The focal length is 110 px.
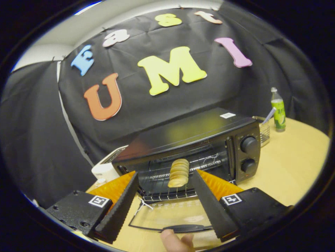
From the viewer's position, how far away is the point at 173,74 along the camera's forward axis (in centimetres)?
56.6

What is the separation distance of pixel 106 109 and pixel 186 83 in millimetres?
498

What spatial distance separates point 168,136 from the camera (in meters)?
0.262

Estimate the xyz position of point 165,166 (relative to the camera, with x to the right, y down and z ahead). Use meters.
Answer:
(-0.008, 0.164, 0.387)

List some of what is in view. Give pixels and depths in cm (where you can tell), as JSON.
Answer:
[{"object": "food", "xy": [178, 173]}, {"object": "rack", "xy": [162, 190], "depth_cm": 26.1}, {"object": "toaster oven", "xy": [190, 147], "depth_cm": 18.2}]

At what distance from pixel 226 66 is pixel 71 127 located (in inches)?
46.50

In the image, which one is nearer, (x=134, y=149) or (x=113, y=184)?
(x=113, y=184)

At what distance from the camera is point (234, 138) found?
0.174 metres

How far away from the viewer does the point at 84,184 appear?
1.889 feet

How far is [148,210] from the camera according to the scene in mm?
231

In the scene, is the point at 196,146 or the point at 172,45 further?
the point at 172,45

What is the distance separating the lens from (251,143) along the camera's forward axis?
0.522ft

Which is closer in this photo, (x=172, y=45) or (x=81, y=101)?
(x=172, y=45)

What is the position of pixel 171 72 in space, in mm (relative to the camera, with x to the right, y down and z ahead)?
(23, -340, 567)

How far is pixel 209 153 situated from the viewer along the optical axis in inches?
14.49

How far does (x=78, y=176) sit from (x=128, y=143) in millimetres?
528

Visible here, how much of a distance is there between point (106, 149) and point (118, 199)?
0.706 m

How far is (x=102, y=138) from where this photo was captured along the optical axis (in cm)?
66.0
